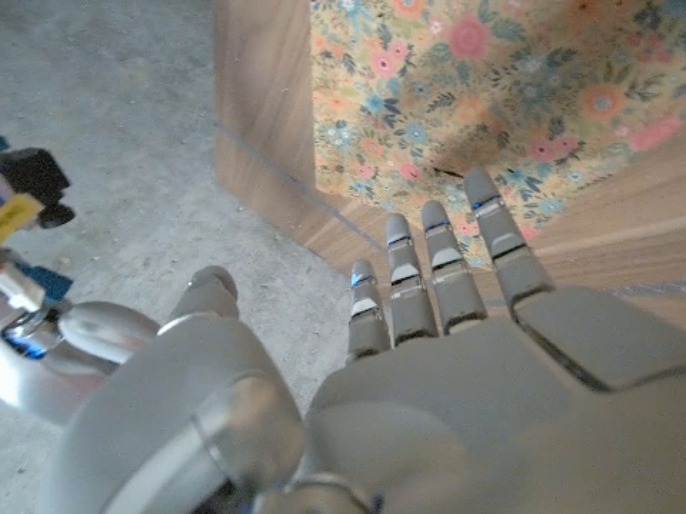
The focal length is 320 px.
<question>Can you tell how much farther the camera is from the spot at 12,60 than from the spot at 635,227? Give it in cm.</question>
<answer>about 35.4 cm</answer>
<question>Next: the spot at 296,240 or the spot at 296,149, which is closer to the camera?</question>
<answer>the spot at 296,149</answer>
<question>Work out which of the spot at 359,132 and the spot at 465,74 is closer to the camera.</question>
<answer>the spot at 465,74</answer>
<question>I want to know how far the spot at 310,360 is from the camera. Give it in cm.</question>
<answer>about 68.8 cm</answer>
